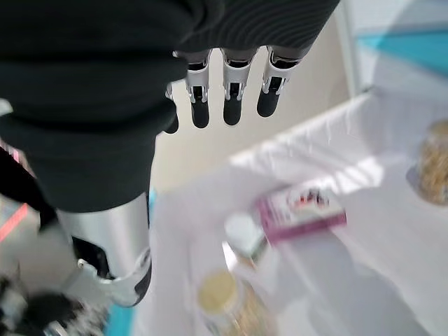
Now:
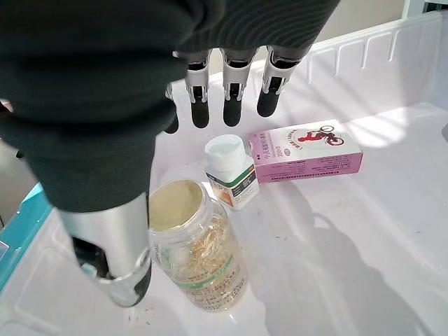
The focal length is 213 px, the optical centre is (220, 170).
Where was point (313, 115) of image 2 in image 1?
[302, 178]
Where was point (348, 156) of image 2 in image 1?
[335, 213]
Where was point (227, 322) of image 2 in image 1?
out of view
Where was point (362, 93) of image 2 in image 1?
[335, 156]
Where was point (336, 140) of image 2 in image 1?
[323, 199]
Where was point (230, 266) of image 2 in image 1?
[262, 326]
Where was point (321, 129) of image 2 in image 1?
[310, 193]
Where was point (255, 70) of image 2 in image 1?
[250, 155]
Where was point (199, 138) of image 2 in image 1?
[216, 210]
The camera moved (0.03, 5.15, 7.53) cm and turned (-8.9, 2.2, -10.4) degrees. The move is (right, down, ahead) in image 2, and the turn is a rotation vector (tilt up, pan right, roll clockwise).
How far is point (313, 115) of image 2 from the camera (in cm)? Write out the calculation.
Same point in image 1: (302, 178)
Lens distortion: small
With the camera's turn undone = (302, 178) rotated by (8.9, -2.2, 10.4) degrees = (293, 159)
Parallax in y = 159 - 115 = 44 px
Pixels from centre = 159 - 170 = -11 px
Depth = (focal length · move down - pixels from centre · move ahead) / parallax = (213 · 5.15 - (-11) · 7.53) / 44 = (1096.95 - (-82.83)) / 44 = 1179.78 / 44 = 26.8 cm
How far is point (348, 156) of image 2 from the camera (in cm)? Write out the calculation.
Same point in image 1: (335, 213)
Lens distortion: small
With the camera's turn undone = (335, 213) rotated by (8.9, -2.2, 10.4) degrees = (316, 197)
Parallax in y = 197 - 156 = 41 px
Pixels from centre = 197 - 170 = 27 px
Depth = (focal length · move down - pixels from centre · move ahead) / parallax = (213 · 5.15 - 27 · 7.53) / 41 = (1096.95 - 203.31) / 41 = 893.64 / 41 = 21.8 cm
